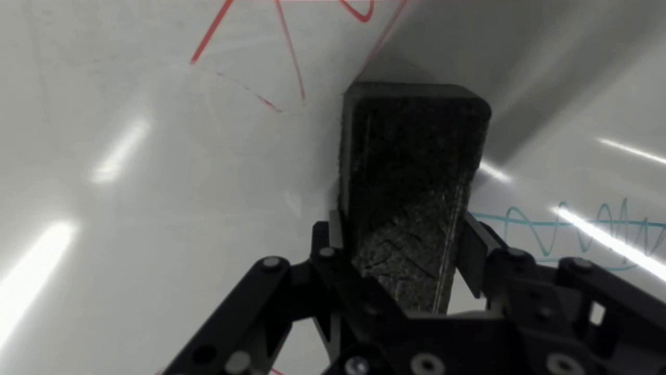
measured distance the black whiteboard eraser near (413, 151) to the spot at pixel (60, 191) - 13.6 centimeters
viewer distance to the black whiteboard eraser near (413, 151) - 12.8 centimeters
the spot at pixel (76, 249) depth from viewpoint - 15.0 centimeters
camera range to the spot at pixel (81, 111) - 12.9 centimeters
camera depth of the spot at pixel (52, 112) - 12.7 centimeters
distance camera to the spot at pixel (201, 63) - 13.0 centimeters
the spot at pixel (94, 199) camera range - 14.3 centimeters
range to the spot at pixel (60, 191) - 13.9 centimeters
